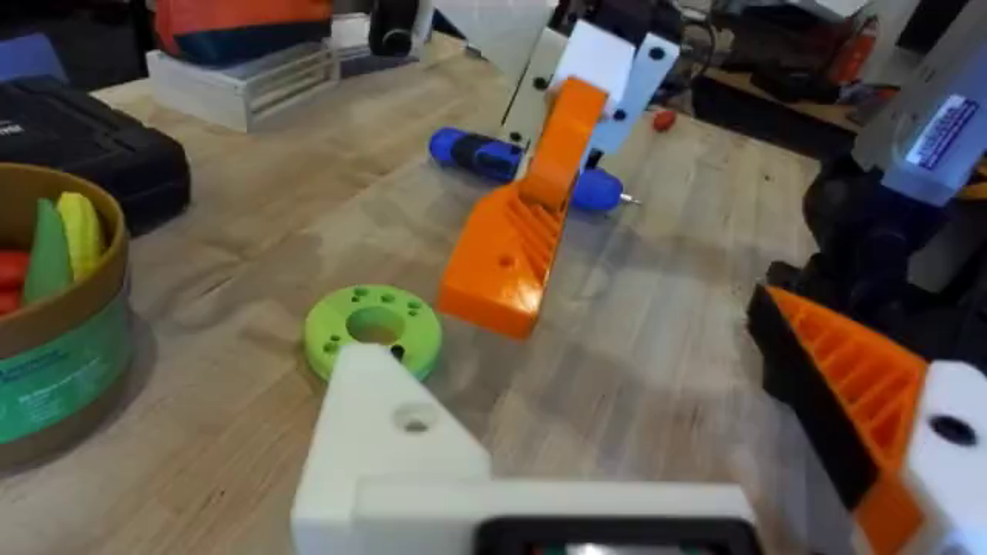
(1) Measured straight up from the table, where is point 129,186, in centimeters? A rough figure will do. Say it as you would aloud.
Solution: Four centimetres
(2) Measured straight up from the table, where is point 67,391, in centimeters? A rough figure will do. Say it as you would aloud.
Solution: Four centimetres
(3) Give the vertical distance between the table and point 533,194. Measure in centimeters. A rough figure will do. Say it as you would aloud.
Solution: Sixteen centimetres
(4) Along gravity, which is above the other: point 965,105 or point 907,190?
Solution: Point 965,105
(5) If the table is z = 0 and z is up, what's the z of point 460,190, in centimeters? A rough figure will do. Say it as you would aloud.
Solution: Zero centimetres
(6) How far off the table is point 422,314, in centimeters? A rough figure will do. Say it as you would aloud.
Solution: Two centimetres
